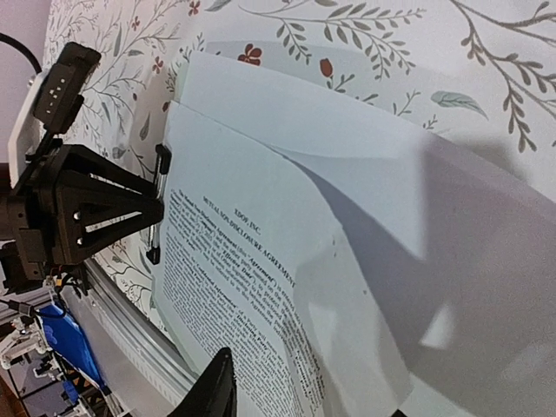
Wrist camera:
Q: ok so the spot at (137,371) and the spot at (74,400), which one is further away from the camera in this shot
A: It would be the spot at (74,400).
Q: Can you tell if the spot at (242,39) is closer to the camera than the spot at (392,157)?
A: No
Q: How far does the camera sit from the spot at (122,302)?
A: Somewhere near 0.343 metres.
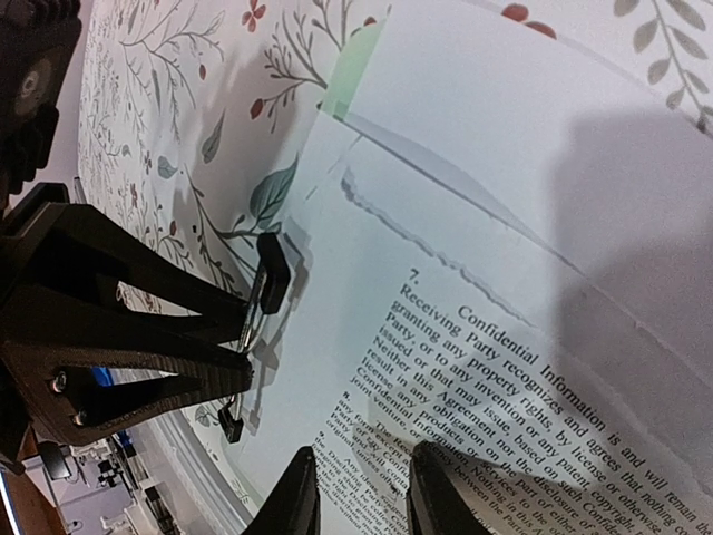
Q: ok so the spot at (311,203) and the spot at (430,264), which one is further away from the camera in this shot
A: It would be the spot at (311,203).
Q: Can you tell if the spot at (387,192) is closer to the camera than the spot at (218,299)?
A: Yes
Q: How far does the camera sit from the spot at (156,171)?
A: Somewhere near 0.190 metres.
